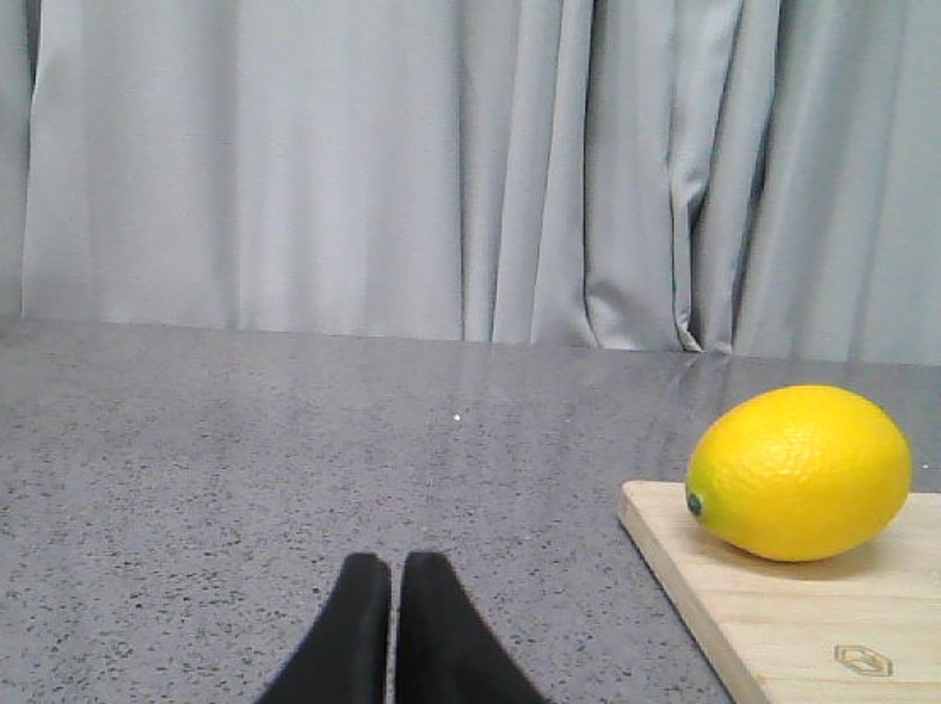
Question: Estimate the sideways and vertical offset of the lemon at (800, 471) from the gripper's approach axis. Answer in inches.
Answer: 5.8 inches to the right, then 2.7 inches down

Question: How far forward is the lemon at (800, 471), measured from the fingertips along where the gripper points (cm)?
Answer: 17.3 centimetres

